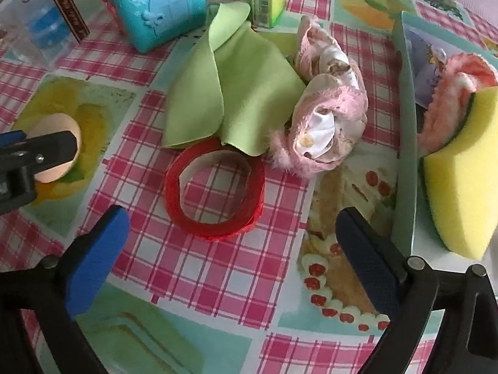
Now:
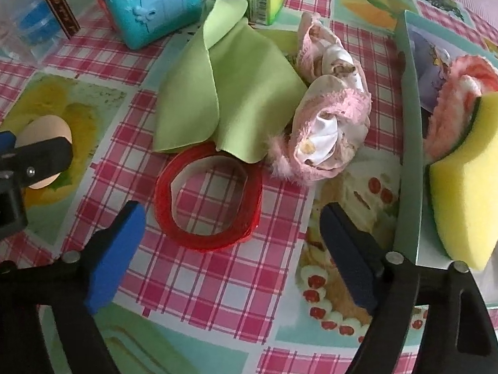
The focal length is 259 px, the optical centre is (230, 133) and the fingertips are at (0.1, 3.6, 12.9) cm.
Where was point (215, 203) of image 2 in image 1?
[221, 195]
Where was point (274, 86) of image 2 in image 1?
[274, 85]
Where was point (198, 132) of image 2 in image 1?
[204, 129]
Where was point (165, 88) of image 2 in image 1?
[172, 89]
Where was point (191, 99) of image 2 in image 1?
[197, 99]
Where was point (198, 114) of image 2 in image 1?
[204, 112]
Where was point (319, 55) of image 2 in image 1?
[316, 56]
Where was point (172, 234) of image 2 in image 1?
[180, 223]
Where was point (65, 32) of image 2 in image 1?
[75, 36]
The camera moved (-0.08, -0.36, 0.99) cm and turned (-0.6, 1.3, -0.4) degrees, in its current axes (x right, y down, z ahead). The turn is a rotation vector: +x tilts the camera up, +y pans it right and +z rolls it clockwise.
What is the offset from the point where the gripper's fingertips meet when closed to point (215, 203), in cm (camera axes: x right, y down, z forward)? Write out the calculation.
Match in image 1: (221, 195)
Lens distortion: small
With the camera's turn undone = (221, 195) rotated by (0.6, -1.3, 0.4) degrees = (215, 192)
Disparity in y = 192 - 203 = -11 px
Pixels from centre = 192 - 133 = 59 px
Depth = (focal length * move down - pixels from centre * move ahead) / disparity = (259 * (-0.36) - 59 * 0.99) / (-11) = (-93.24 - 58.41) / (-11) = -151.65 / (-11) = 13.8 cm
Right of the camera = (x - centre x) * depth / focal length = (215 - 230) * 13.8 / 259 = -0.8 cm
Down from the camera = (y - centre y) * depth / focal length = (203 - 133) * 13.8 / 259 = 3.7 cm
From the fingertips = (right, down, depth) - fingertips = (-0.8, 3.7, 13.8) - (0.1, 3.6, 12.9) = (-0.9, 0.1, 0.9) cm
Between the fingers? maybe
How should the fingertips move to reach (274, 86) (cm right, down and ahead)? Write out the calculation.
Match in image 1: (274, 85)
Lens distortion: small
With the camera's turn undone = (274, 85) rotated by (0.6, -1.3, 0.4) degrees = (268, 83)
Disparity in x = 268 - 274 = -6 px, too small to triangulate
Depth ~ 12.2 cm
Right of the camera = (x - centre x) * depth / focal length = (274 - 230) * 12.2 / 259 = 2.1 cm
Down from the camera = (y - centre y) * depth / focal length = (86 - 133) * 12.2 / 259 = -2.2 cm
From the fingertips = (right, down, depth) - fingertips = (2.1, -2.2, 12.2) - (0.1, 3.6, 12.9) = (2.0, -5.8, -0.7) cm
Between the fingers? no
